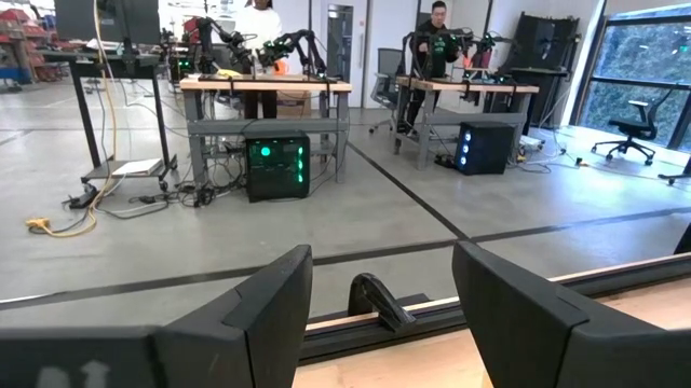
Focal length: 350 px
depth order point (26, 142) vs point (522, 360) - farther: point (26, 142)
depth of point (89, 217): 2.25m
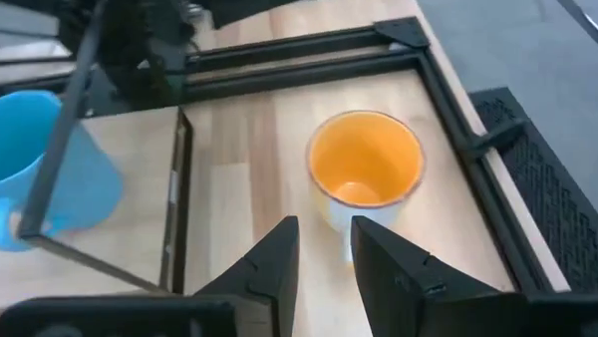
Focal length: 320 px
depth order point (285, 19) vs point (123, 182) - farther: point (285, 19)
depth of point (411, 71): 0.43m
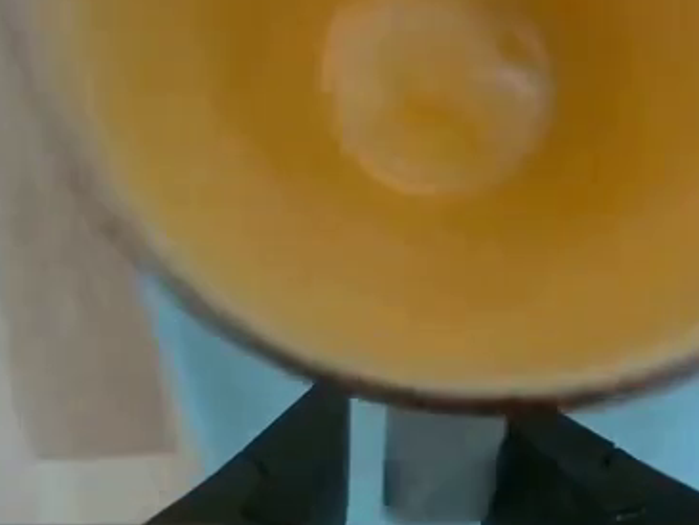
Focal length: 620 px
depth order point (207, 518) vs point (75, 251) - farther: point (75, 251)
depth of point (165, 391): 0.18m
